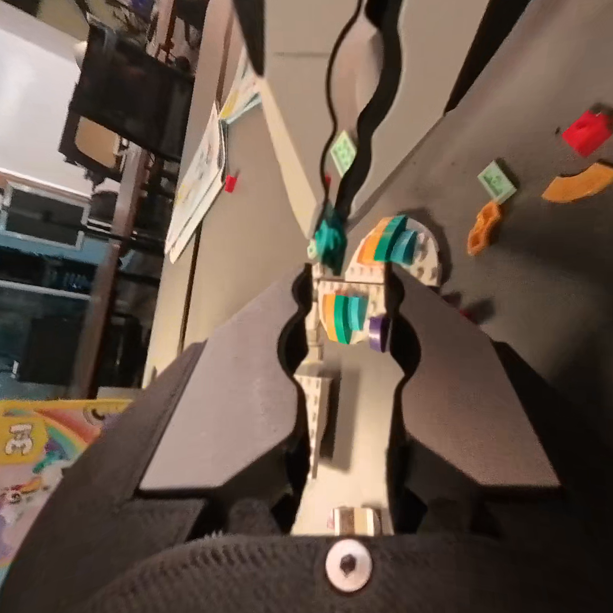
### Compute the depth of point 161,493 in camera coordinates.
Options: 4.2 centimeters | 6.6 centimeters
6.6 centimeters

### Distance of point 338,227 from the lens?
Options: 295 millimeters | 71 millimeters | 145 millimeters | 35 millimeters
145 millimeters

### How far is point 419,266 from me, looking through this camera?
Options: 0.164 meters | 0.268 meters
0.164 meters

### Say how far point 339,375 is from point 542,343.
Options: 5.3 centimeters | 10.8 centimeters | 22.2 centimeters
10.8 centimeters

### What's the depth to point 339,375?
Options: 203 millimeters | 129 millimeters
203 millimeters

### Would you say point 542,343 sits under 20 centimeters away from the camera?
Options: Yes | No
Yes

